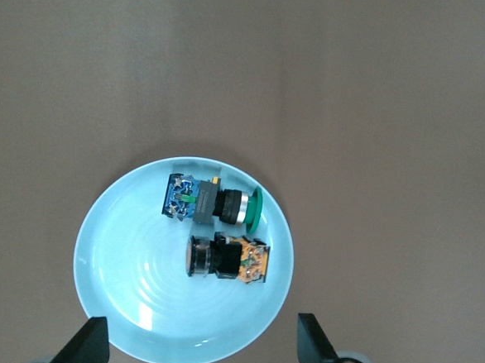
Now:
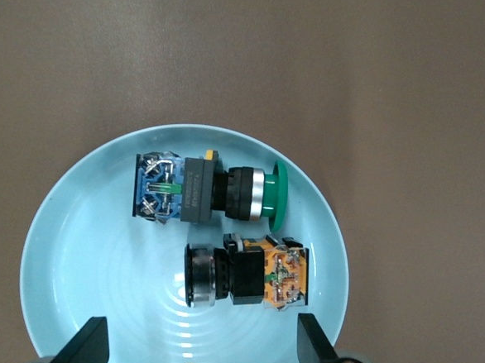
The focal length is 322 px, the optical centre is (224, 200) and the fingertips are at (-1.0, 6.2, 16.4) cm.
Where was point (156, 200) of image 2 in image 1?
[177, 205]
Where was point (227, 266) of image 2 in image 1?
[217, 252]
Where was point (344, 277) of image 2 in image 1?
[290, 267]
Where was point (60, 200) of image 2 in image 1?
[108, 198]
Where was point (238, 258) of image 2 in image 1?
[226, 248]
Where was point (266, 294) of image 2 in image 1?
[240, 273]
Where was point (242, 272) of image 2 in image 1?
[227, 257]
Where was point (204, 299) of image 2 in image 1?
[201, 273]
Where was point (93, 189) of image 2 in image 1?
[129, 192]
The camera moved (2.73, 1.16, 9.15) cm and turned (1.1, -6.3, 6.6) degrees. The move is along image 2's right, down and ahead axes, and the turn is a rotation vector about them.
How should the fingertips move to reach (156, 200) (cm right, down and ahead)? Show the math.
Match in image 1: (177, 205)
Lens distortion: small
Corrected for the turn = (177, 205) rotated by (-1.1, 6.3, -6.6) degrees = (214, 214)
Disparity in x = 214 - 156 = 58 px
Pixels from centre = 214 - 224 = -10 px
Depth = (focal length · move right - pixels from centre · move ahead) / disparity = (322 · 2.73 - (-10) · 9.15) / 58 = (879.06 - (-91.5)) / 58 = 970.56 / 58 = 16.7 cm
Right of the camera = (x - centre x) · depth / focal length = (156 - 224) · 16.7 / 322 = -3.5 cm
Down from the camera = (y - centre y) · depth / focal length = (200 - 200) · 16.7 / 322 = 0.0 cm
Offset = (right, down, depth) - fingertips = (-3.5, 0.0, 16.7) - (-1.0, 6.2, 16.4) = (-2.5, -6.2, 0.3) cm
Between the fingers? no
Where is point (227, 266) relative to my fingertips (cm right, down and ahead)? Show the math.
Match in image 1: (217, 252)
Lens distortion: small
Corrected for the turn = (217, 252) rotated by (-1.1, 6.3, -6.6) degrees = (259, 257)
Disparity in x = 259 - 227 = 32 px
Pixels from centre = 259 - 224 = 35 px
Depth = (focal length · move right - pixels from centre · move ahead) / disparity = (322 · 2.73 - 35 · 9.15) / 32 = (879.06 - 320.25) / 32 = 558.81 / 32 = 17.5 cm
Right of the camera = (x - centre x) · depth / focal length = (227 - 224) · 17.5 / 322 = 0.2 cm
Down from the camera = (y - centre y) · depth / focal length = (266 - 200) · 17.5 / 322 = 3.6 cm
Offset = (right, down, depth) - fingertips = (0.2, 3.6, 17.5) - (-1.0, 6.2, 16.4) = (1.2, -2.6, 1.1) cm
Between the fingers? no
